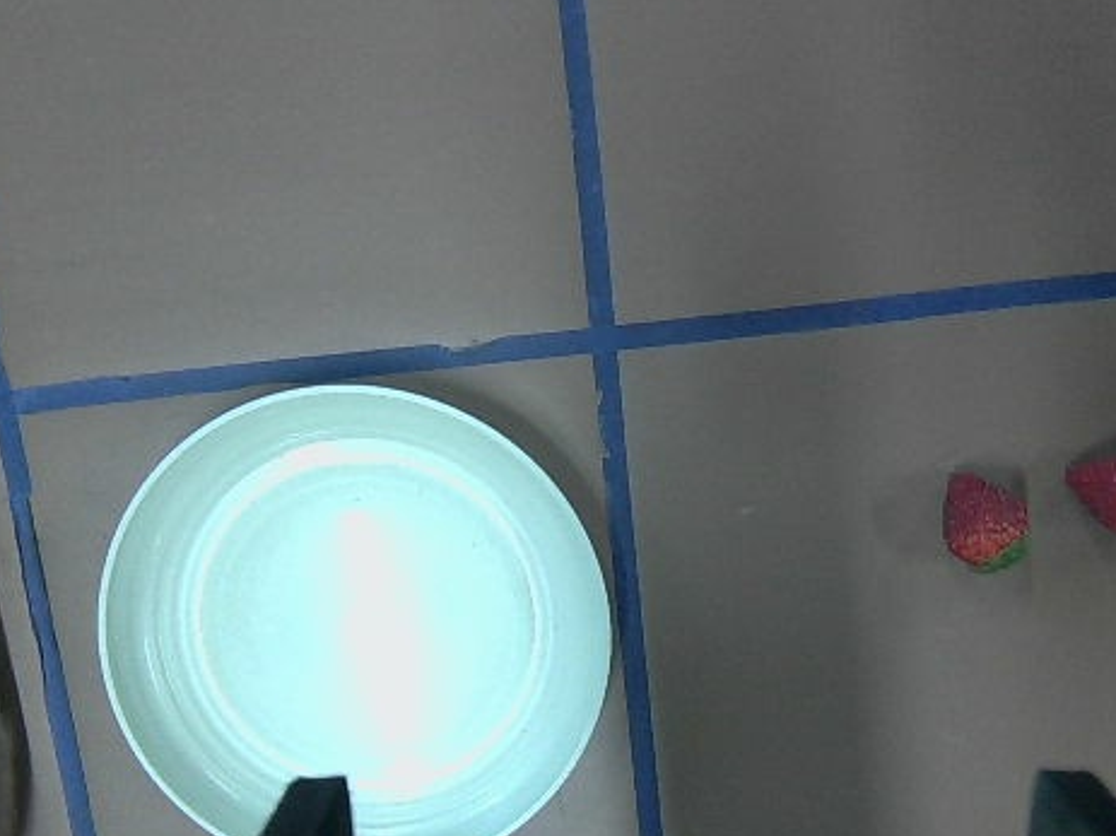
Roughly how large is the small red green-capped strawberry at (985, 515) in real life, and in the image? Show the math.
True size: about 3.5 cm
Edges: (985, 480), (985, 569)
Size in pixels = 569 - 480 = 89 px
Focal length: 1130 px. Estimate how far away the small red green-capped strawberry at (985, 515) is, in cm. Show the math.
Distance = focal length * true size / size in pixels = 1130 * 3.5 / 89 = 44.4 cm
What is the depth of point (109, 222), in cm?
43.0
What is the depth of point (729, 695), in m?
0.467
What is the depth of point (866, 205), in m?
0.431
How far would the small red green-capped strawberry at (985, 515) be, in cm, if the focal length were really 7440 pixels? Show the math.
Distance = focal length * true size / size in pixels = 7440 * 3.5 / 89 = 292.6 cm
